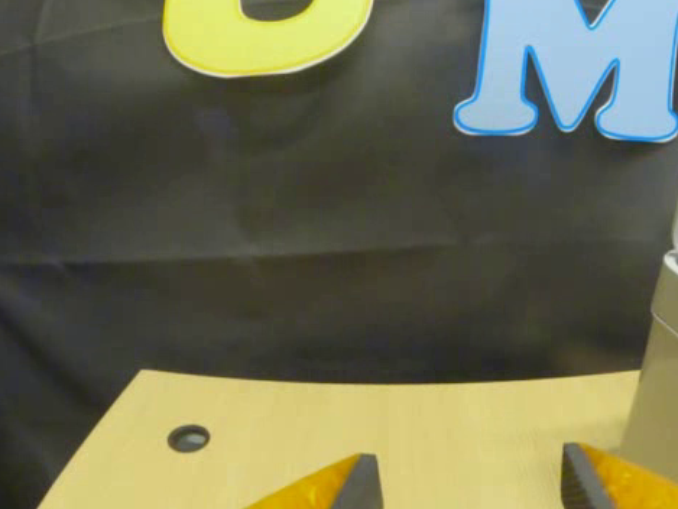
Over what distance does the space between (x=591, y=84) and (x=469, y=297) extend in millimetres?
357

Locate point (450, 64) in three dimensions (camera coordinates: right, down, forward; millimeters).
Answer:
(122, -260, 499)

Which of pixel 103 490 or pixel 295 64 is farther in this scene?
pixel 295 64

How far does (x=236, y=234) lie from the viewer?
575mm

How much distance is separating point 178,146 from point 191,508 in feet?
1.486

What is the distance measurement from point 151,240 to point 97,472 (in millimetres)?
329

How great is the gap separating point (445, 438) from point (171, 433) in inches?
12.26

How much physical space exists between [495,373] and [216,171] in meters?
0.502

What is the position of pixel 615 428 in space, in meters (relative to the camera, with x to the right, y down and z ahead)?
(0.291, 0.223, 0.407)

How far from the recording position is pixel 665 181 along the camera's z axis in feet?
1.618

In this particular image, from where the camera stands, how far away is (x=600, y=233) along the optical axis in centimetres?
53.5

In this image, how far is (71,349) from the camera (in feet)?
2.070

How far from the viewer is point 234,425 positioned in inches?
19.26

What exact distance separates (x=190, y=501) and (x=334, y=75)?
537 mm

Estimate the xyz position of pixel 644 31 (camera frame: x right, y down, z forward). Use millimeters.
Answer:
(363, -331, 425)

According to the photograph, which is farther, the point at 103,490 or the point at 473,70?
the point at 473,70

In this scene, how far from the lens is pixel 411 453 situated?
425mm

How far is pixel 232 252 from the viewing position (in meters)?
0.581

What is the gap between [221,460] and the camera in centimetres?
43.1

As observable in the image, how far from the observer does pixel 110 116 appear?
527 millimetres

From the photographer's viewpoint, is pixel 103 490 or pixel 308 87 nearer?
pixel 103 490
